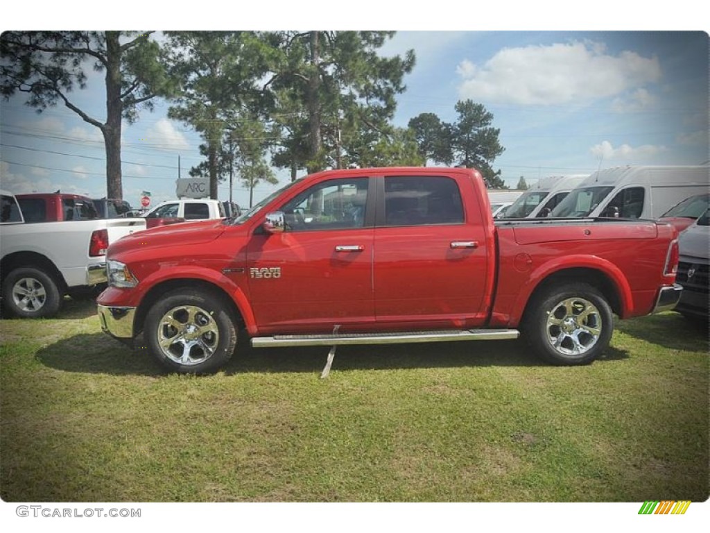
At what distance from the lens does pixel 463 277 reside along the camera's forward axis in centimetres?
378

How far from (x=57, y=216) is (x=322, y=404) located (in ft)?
16.2

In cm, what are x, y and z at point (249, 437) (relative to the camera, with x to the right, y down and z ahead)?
(-68, 110, 283)

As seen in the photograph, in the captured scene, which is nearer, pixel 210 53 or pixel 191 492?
pixel 191 492

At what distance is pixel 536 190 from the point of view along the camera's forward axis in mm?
13750

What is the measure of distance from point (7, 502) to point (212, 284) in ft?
6.28

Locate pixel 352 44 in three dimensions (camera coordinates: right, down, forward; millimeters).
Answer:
(-24, -2226, 4418)

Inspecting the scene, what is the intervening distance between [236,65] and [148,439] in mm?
4897

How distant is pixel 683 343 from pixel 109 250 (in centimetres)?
573

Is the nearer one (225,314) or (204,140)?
(225,314)

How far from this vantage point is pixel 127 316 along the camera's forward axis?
147 inches

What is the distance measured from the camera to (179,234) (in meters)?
3.84

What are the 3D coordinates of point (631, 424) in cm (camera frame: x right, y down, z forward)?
(187, 107, 297)

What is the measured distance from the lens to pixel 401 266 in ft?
12.2

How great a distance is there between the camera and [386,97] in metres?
7.33

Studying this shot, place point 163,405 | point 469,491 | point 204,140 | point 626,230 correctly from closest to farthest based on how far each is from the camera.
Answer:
point 469,491, point 163,405, point 626,230, point 204,140

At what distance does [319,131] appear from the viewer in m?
8.12

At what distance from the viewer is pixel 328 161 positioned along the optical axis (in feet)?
23.7

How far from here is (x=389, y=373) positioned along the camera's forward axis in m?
3.80

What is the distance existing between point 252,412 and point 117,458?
86 cm

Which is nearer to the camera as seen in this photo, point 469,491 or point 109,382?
point 469,491

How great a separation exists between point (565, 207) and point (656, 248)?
19.2 feet

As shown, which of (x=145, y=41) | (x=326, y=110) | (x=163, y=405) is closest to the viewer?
(x=163, y=405)
